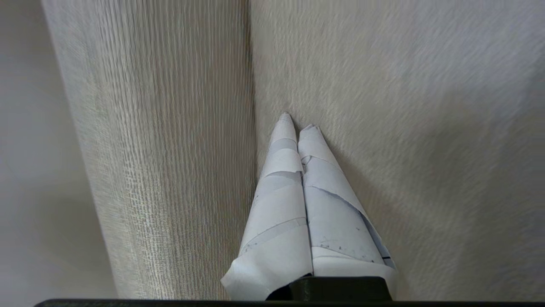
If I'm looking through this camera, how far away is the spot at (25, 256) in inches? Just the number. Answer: 18.6
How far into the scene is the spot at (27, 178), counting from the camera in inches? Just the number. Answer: 16.9
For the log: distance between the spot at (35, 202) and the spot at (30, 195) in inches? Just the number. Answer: 0.6
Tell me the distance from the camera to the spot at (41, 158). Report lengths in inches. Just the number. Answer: 16.8
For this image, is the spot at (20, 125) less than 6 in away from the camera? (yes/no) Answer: no
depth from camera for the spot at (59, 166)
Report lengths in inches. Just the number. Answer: 17.3
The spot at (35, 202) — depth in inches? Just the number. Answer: 17.6
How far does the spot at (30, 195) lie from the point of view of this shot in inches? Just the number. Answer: 17.3
